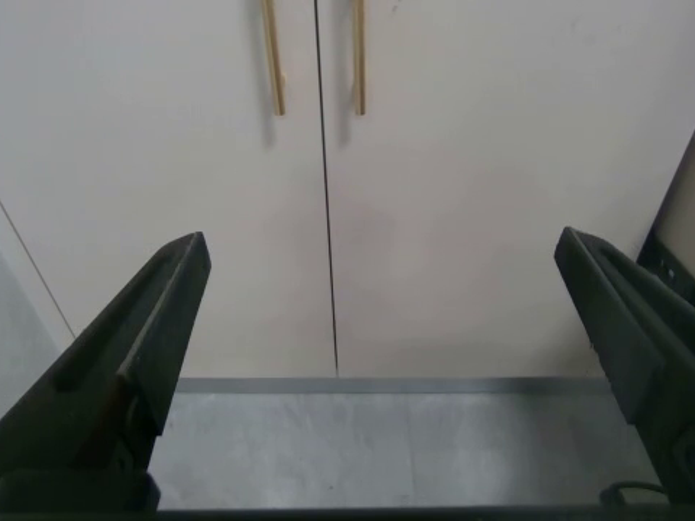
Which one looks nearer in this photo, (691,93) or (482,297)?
(691,93)

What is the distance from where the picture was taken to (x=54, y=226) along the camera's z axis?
1.912ft

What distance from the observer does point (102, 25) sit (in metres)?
0.440

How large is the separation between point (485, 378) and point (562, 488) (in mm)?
210

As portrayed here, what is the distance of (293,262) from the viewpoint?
626mm

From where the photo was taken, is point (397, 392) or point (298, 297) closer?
point (298, 297)

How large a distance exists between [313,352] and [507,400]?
1.307ft

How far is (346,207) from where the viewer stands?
571 millimetres

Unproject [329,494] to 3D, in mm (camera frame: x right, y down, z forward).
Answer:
(-29, 376, 745)

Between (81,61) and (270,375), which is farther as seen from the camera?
(270,375)

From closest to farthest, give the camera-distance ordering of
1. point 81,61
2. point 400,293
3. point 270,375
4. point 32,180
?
point 81,61, point 32,180, point 400,293, point 270,375

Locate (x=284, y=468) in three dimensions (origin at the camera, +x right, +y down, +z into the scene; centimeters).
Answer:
(-10.6, 34.9, 78.0)

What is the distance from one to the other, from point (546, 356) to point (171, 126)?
2.122 ft

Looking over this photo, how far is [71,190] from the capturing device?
1.808 ft

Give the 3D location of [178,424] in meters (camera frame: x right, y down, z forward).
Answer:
(-0.305, 0.297, 0.842)

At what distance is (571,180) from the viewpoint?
21.57 inches

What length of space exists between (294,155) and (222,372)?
420 millimetres

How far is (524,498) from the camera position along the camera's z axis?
731mm

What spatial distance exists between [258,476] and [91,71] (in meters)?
0.634

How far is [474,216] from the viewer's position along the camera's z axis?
0.580m

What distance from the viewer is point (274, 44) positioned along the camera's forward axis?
1.435 ft

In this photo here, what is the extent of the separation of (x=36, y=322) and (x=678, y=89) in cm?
86.6

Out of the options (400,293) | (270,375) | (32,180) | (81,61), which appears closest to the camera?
(81,61)
